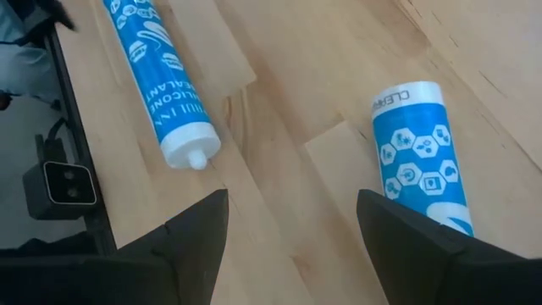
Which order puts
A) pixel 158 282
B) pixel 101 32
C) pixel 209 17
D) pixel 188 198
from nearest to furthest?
pixel 158 282, pixel 188 198, pixel 209 17, pixel 101 32

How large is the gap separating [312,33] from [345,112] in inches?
3.35

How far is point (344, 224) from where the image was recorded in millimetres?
213

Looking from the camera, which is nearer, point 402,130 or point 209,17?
point 402,130

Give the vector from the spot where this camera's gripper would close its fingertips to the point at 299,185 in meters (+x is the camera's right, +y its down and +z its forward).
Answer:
(0.015, 0.007, 0.119)

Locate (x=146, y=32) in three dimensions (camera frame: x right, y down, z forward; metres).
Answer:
(-0.113, -0.113, 0.252)

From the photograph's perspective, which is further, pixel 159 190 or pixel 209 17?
pixel 209 17

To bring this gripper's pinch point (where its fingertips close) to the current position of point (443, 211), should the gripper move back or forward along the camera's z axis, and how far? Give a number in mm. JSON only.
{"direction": "forward", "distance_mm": 48}

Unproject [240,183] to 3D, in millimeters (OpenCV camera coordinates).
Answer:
(-24, 26, 242)

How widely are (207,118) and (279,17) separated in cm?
12.7

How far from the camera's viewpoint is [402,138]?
174 mm

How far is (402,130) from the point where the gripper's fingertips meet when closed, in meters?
0.105

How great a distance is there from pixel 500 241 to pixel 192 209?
0.211m

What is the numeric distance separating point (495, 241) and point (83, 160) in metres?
0.370

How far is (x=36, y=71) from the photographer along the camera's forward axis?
2.377ft

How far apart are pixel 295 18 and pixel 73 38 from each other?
0.930 feet

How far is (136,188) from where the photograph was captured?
0.269 m

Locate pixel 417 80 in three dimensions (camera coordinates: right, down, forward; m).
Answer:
(0.122, -0.061, 0.223)

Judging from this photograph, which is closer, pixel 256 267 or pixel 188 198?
pixel 256 267

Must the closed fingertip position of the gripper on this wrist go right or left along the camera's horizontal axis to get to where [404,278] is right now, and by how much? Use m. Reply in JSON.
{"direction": "right", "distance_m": 0.027}

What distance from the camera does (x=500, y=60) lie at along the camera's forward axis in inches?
8.25

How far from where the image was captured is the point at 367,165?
0.716ft

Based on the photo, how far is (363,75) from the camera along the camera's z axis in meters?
0.235

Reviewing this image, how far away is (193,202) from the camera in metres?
0.250

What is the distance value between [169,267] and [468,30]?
0.904 ft

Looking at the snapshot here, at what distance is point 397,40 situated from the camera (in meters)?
0.234

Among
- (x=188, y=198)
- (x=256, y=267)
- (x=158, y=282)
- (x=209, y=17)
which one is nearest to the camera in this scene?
(x=158, y=282)
